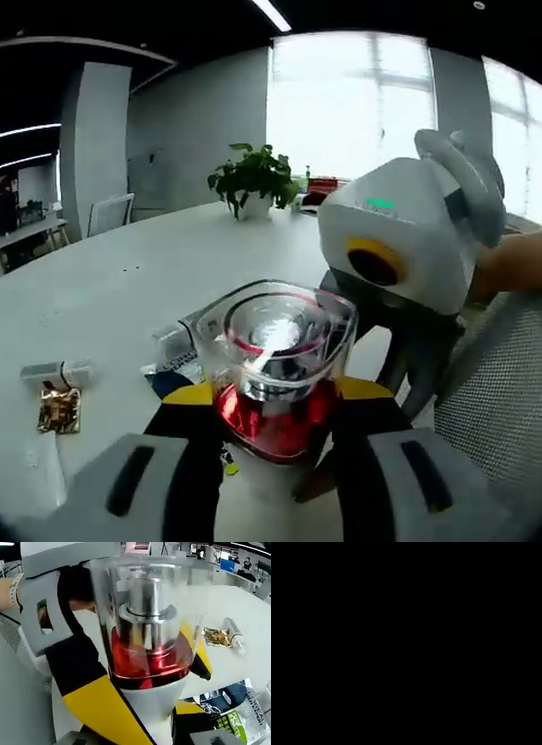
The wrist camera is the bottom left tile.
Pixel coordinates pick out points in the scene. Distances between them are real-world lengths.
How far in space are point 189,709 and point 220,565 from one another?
2.79 meters

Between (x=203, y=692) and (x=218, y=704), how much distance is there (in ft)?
0.10

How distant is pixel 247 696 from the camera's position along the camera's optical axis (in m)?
0.14

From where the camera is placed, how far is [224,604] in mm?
418

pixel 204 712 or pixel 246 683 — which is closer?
pixel 204 712

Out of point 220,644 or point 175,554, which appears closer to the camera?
point 220,644

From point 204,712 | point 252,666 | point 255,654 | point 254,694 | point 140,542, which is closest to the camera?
point 204,712

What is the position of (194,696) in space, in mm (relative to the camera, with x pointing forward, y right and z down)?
(162, 83, 77)

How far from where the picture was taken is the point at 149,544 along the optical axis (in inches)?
18.11

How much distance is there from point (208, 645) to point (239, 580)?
2.62m

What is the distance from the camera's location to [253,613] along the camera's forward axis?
371 millimetres

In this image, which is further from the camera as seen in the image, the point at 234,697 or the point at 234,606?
the point at 234,606

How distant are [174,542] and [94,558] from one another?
4.12 metres

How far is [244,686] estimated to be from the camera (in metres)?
0.15

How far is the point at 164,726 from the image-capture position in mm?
136

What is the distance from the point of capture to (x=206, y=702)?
150mm

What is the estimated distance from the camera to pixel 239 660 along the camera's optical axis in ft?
0.66

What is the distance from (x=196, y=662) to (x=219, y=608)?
418 mm

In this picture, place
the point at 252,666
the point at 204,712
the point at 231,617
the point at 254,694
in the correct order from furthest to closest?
the point at 231,617 > the point at 252,666 > the point at 254,694 > the point at 204,712

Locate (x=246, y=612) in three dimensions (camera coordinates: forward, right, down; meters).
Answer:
(0.374, 0.444, -0.128)

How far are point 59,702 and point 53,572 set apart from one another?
0.18 meters

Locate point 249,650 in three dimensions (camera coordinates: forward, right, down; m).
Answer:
(0.218, 0.262, 0.017)

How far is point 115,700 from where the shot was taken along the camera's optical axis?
0.05 metres
